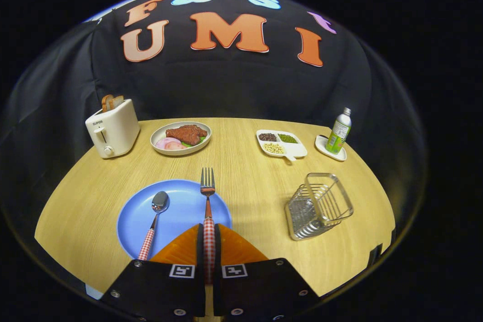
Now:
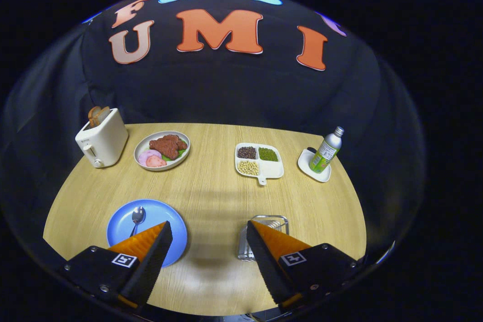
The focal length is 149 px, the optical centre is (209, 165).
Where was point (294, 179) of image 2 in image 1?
[317, 159]
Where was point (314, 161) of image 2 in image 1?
[331, 142]
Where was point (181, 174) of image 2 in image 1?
[205, 158]
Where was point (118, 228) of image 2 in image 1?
[133, 217]
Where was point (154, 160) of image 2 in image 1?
[174, 145]
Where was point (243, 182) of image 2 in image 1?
[271, 161]
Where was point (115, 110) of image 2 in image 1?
[129, 100]
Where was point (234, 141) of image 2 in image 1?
[252, 129]
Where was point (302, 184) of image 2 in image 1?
[325, 163]
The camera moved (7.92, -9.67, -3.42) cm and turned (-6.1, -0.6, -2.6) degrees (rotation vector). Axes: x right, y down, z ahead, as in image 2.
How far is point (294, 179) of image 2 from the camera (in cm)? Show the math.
Match in image 1: (317, 159)
Lens distortion: too large to triangulate
Estimated depth ≈ 40.0 cm
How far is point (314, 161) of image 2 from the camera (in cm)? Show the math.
Match in image 1: (331, 142)
Lens distortion: too large to triangulate
Estimated depth ≈ 38.9 cm
